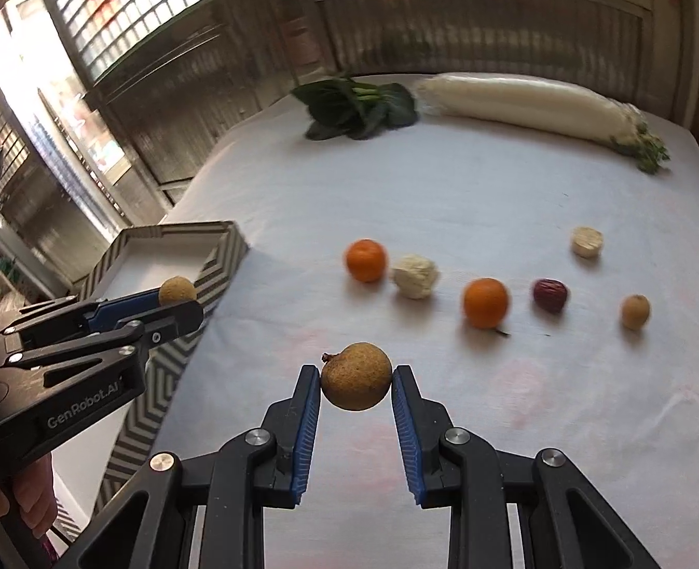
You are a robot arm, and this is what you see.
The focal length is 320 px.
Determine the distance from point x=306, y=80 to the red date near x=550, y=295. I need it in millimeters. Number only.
635
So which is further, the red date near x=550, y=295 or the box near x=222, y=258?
box
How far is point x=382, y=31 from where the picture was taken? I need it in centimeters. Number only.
45.6
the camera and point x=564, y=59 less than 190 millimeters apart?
No.
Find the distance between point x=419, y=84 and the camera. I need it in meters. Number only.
0.366
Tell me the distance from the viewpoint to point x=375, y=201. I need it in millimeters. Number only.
302
